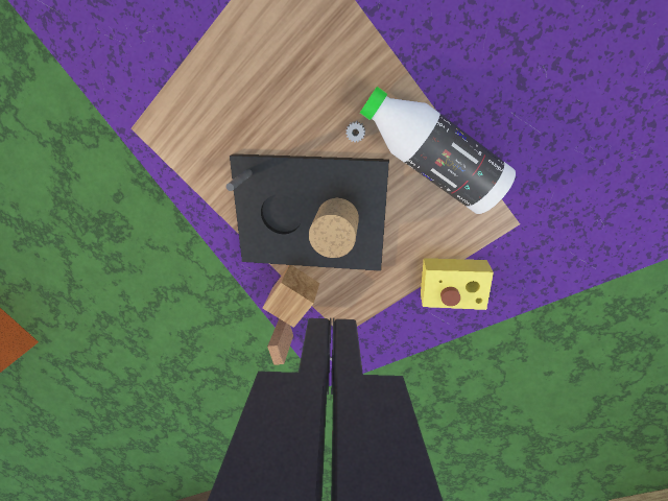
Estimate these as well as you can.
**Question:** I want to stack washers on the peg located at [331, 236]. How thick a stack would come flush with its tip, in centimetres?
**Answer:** 5.6

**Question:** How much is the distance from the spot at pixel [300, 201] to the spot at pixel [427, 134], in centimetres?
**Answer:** 16.9

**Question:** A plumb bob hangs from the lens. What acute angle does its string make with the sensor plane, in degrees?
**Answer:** 63

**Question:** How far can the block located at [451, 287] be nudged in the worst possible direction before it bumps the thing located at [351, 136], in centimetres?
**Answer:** 17.0

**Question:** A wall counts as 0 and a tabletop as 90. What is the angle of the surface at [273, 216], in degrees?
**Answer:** 90

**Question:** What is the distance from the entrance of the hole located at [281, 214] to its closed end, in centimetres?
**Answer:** 0.8

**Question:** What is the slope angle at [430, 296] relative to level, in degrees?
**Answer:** 0

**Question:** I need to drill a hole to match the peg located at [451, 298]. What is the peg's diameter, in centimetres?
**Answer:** 2.3

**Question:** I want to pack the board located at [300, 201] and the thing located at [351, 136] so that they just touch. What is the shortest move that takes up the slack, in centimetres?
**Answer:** 2.0

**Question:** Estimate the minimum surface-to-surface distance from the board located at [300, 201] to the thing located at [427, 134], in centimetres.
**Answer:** 1.5

